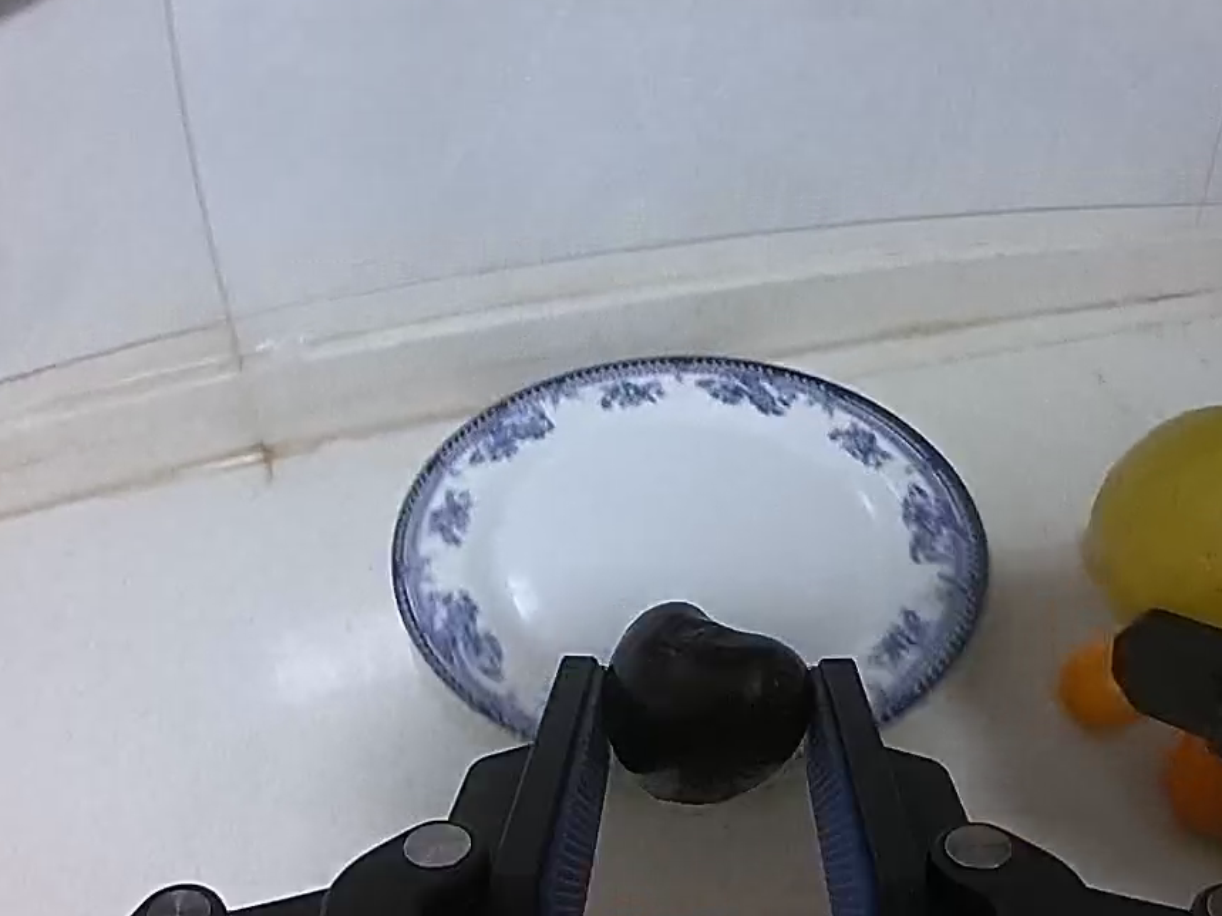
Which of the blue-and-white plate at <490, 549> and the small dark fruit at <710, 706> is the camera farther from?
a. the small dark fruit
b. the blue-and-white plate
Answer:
b
